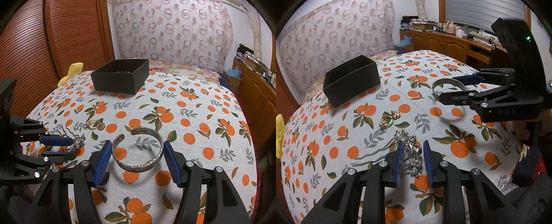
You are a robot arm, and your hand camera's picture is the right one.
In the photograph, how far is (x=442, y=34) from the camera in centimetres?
111.2

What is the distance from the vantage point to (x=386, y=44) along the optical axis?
1714 mm

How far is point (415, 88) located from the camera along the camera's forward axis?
22.0cm

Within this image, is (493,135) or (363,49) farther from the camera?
(363,49)

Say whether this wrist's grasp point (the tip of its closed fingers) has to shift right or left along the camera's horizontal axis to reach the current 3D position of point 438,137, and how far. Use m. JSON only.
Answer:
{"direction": "right", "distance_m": 0.035}

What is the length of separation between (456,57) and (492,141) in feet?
4.601

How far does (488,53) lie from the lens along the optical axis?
854 mm

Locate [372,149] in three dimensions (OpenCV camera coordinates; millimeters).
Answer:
(-58, 46, 137)

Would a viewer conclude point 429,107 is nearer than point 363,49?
Yes

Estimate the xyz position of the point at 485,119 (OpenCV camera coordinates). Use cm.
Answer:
(7.1, 0.3, 8.9)

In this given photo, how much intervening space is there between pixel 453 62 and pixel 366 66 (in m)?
0.286

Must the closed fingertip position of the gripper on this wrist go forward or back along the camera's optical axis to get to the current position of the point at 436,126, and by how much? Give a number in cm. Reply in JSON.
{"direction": "forward", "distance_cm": 2.8}

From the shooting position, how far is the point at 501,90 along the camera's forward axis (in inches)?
3.38

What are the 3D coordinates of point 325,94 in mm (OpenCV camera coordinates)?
(-178, -45, 157)

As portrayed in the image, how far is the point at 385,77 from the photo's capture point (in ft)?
0.836

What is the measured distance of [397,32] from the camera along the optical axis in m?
1.681

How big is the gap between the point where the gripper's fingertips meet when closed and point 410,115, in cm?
5.7

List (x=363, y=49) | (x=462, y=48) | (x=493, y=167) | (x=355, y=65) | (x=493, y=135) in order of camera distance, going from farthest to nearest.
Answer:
(x=363, y=49) → (x=462, y=48) → (x=355, y=65) → (x=493, y=135) → (x=493, y=167)

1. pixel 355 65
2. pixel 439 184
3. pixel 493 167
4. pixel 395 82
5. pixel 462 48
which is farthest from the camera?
pixel 462 48

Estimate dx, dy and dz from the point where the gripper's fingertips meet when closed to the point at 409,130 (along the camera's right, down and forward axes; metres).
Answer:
(-0.007, -0.015, 0.025)

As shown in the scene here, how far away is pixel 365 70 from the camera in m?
0.190

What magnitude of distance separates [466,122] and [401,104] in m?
0.117

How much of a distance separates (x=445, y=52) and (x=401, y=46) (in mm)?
779

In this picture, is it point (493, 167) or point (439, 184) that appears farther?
point (493, 167)

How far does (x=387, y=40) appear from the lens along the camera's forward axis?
1673 millimetres

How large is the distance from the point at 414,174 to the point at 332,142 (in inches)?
5.77

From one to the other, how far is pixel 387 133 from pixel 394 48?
2.144m
